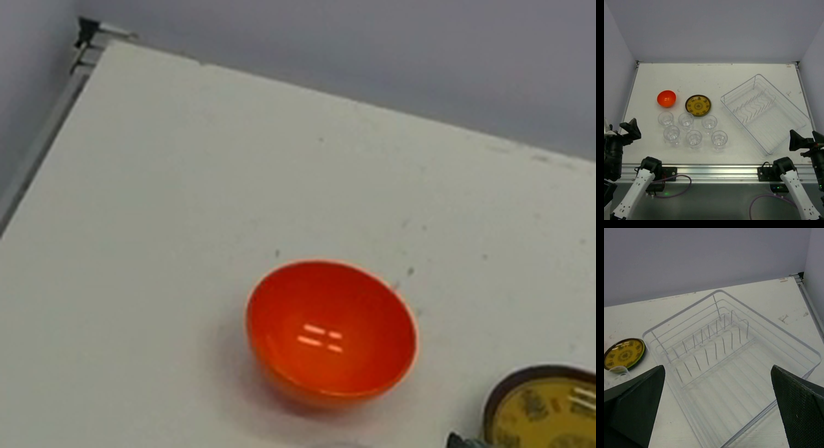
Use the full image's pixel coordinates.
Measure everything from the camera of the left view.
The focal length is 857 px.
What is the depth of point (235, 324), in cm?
61.7
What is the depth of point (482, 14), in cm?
74.2
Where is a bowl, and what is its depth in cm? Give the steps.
Location: (332, 330)
Edge pixels: (248, 334), (417, 334)
Size in the image = 417 - 248 = 169 px
Real size: about 11.3 cm
Depth = focal length * real size / size in the image = 857 * 11.3 / 169 = 57.3 cm
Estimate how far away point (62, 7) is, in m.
0.773
